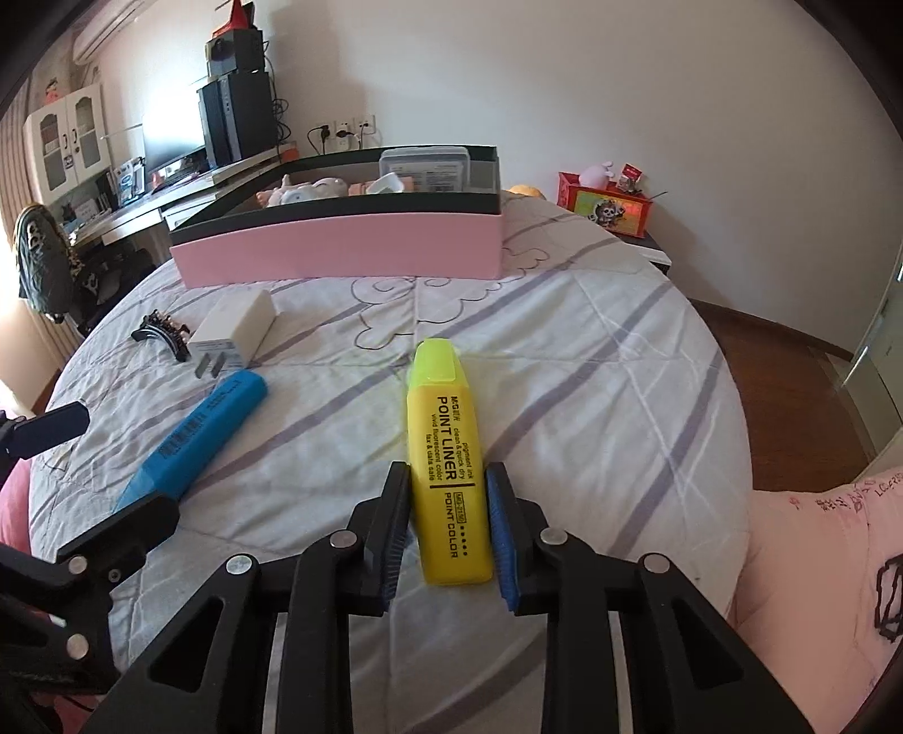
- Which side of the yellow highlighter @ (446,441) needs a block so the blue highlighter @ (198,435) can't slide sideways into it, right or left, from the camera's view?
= left
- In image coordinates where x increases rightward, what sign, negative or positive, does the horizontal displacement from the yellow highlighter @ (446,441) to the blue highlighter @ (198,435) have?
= negative
